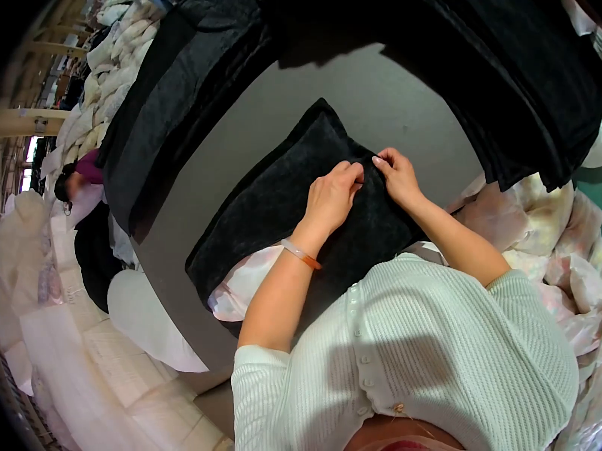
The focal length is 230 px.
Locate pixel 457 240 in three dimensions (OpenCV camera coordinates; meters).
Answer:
(0.229, 0.020, 0.285)

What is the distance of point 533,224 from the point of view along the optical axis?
0.668 m

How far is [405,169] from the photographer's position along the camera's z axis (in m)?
0.335

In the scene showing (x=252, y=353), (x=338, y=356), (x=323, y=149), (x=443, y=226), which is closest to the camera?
(x=338, y=356)

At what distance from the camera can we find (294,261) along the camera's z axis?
313 mm

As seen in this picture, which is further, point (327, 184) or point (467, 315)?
point (327, 184)

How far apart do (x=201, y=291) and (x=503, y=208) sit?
3.903 ft

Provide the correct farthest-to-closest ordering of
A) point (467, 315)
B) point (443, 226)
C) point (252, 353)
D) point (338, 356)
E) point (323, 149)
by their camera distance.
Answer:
point (323, 149)
point (443, 226)
point (252, 353)
point (338, 356)
point (467, 315)

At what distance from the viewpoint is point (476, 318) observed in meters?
0.162

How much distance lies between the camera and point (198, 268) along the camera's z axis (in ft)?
1.589

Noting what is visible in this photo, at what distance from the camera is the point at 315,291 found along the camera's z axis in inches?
14.41

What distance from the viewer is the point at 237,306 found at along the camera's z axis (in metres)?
0.452

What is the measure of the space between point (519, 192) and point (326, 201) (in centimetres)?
108.8

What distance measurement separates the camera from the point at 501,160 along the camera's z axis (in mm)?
336

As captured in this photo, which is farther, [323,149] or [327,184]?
[323,149]

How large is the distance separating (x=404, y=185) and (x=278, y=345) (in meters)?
0.308

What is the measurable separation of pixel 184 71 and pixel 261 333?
0.720 metres

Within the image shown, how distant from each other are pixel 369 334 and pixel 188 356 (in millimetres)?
1279

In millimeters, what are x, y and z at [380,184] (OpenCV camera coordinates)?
(136, -72, 379)

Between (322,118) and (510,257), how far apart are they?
115.5cm

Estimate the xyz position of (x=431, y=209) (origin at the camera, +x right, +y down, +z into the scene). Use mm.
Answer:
(196, -25, 311)

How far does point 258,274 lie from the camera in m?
0.395

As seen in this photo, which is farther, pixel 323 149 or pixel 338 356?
pixel 323 149
